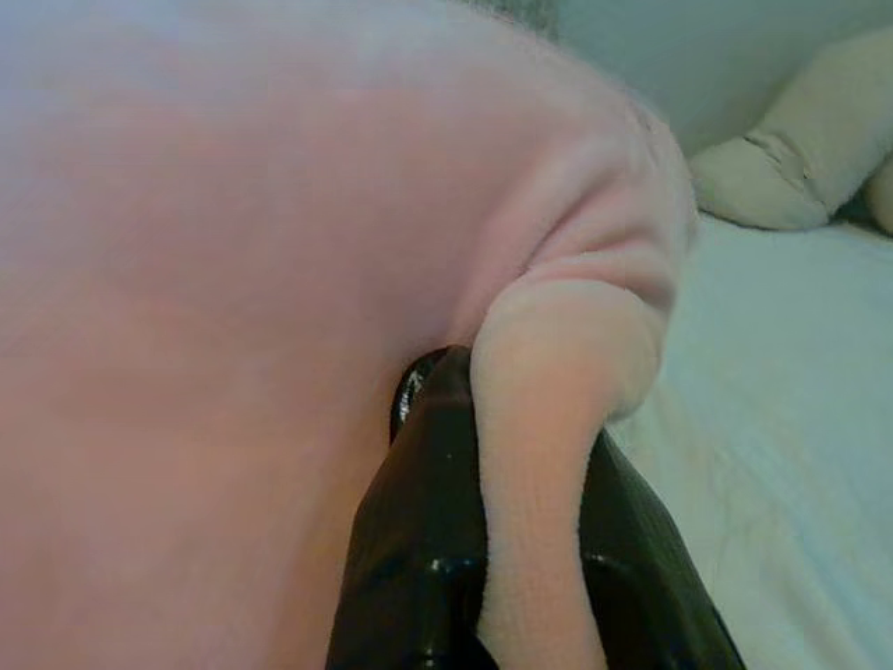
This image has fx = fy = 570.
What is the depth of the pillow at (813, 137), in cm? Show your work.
Physical size ≈ 18.5 cm
Edge pixels: (780, 98), (857, 190)
Size in pixels = √((857 - 780)² + (190 - 98)²) = 120 px
Depth = focal length · physical size / size in pixels = 570 · 18.5 / 120 = 87.9 cm
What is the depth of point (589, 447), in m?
0.065
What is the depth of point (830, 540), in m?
0.373
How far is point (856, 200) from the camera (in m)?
0.899
